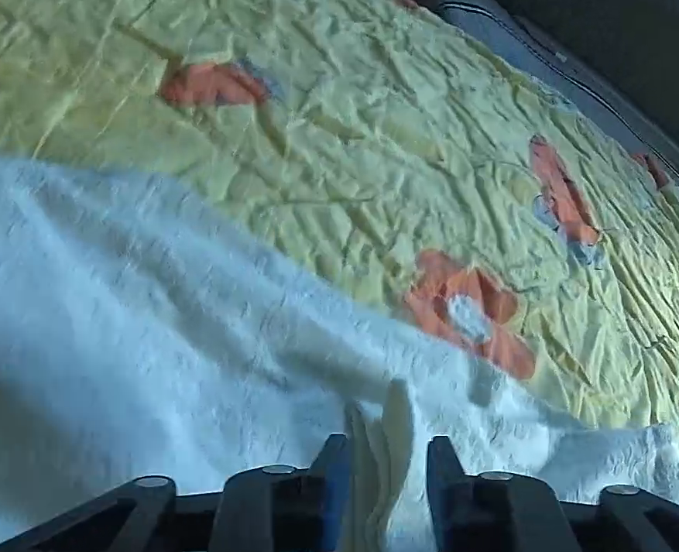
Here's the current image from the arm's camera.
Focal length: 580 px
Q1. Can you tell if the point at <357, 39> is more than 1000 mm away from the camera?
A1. no

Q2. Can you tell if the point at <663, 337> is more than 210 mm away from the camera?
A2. yes

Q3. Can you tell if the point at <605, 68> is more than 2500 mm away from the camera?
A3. no

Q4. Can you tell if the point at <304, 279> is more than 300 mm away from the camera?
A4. no

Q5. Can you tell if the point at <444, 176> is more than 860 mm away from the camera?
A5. no

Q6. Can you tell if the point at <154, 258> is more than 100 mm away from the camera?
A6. yes

